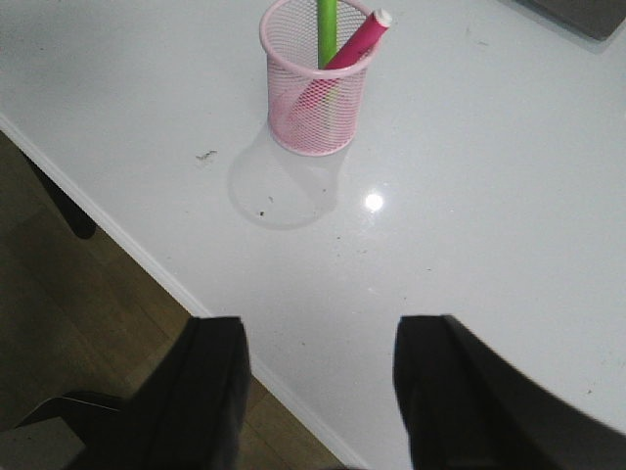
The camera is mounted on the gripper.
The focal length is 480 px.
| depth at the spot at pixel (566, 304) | 36.9 cm |
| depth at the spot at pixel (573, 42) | 51.2 cm |
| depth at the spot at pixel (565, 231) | 40.0 cm |
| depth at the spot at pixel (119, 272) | 122.1 cm |
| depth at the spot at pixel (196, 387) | 8.6 cm |
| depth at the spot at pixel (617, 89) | 48.2 cm |
